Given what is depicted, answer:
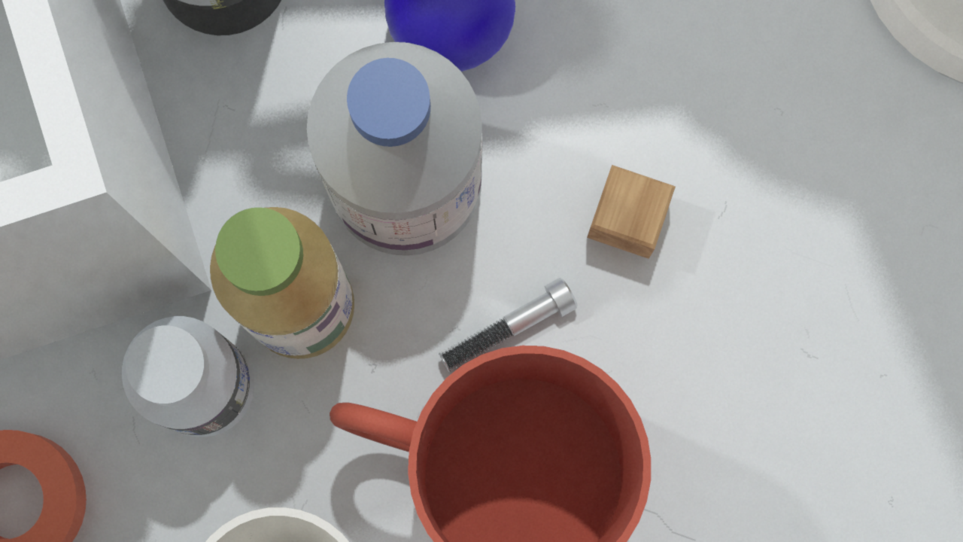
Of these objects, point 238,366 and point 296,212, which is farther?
point 238,366

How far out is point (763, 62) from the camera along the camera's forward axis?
790 millimetres

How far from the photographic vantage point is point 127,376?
67.5cm

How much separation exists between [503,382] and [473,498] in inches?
2.02

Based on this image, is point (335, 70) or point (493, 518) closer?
point (335, 70)

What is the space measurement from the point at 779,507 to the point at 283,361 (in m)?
0.223

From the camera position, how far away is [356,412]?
676mm

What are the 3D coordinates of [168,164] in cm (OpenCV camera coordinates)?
(-13.6, -4.6, 77.0)

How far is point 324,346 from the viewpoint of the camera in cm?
75.4

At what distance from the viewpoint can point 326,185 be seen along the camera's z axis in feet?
2.272

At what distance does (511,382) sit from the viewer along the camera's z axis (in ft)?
2.508

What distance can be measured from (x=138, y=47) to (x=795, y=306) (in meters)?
0.314

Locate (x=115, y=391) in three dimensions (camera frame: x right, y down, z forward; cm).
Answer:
(-15.9, 5.2, 76.8)

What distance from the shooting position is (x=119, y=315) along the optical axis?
29.94 inches

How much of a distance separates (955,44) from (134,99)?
0.347 m

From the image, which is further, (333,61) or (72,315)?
(333,61)

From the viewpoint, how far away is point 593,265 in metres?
0.776
